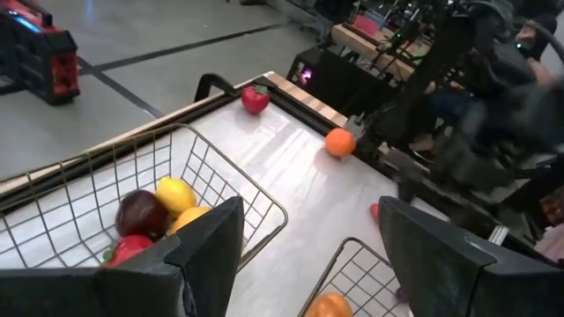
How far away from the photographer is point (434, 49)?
59.3cm

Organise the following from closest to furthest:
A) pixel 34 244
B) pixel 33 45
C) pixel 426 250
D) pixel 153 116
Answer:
pixel 426 250, pixel 34 244, pixel 33 45, pixel 153 116

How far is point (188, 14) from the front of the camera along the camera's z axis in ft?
11.615

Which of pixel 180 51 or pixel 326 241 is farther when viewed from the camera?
pixel 180 51

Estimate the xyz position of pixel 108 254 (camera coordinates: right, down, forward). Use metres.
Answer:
(-0.212, 0.113, 0.340)

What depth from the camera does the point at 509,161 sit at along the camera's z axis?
318 mm

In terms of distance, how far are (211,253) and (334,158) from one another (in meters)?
0.710

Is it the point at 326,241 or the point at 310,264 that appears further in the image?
the point at 326,241

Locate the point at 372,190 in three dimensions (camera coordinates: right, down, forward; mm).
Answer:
(222, 75, 726)

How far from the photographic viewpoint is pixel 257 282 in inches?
17.07

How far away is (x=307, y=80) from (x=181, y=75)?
1116mm

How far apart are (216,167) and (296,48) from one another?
158.98 inches

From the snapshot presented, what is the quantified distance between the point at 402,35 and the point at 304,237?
211.1cm

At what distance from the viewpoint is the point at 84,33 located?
7.736ft

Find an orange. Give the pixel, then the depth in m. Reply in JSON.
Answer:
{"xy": [339, 142], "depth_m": 0.729}

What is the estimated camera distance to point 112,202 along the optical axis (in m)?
0.428

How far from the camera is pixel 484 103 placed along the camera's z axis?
365mm

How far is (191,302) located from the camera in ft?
0.204
